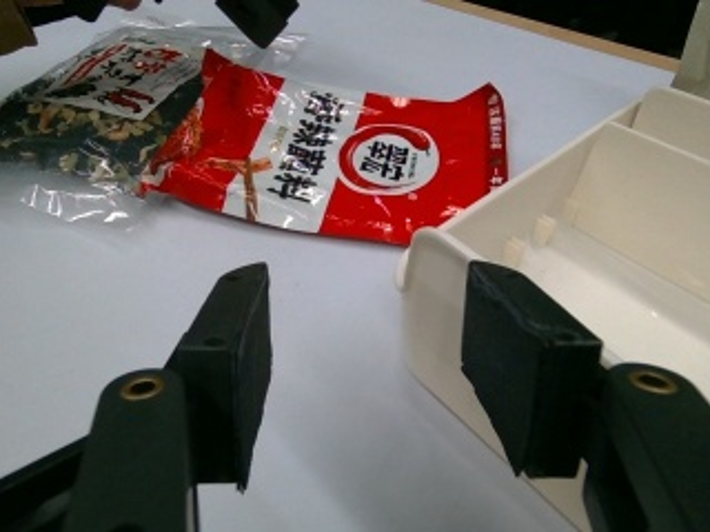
Of the spot at pixel [120, 87] and the spot at pixel [14, 236], which is a longer way from the camera? Answer in a sentence.
Answer:
The spot at pixel [120, 87] is further.
Of the spot at pixel [38, 482] and the spot at pixel [646, 258], which is a longer way from the camera? Answer in a sentence.
Answer:
The spot at pixel [646, 258] is further.
Of the spot at pixel [174, 182] and the spot at pixel [413, 267], which is a longer way from the camera? Answer in a sentence.
Answer:
The spot at pixel [174, 182] is further.
How much distance lies between the spot at pixel [120, 87] and the spot at pixel [413, 267], point to point? A rough figure will do. Tell me briefly.
Answer:
Straight line: 31cm.
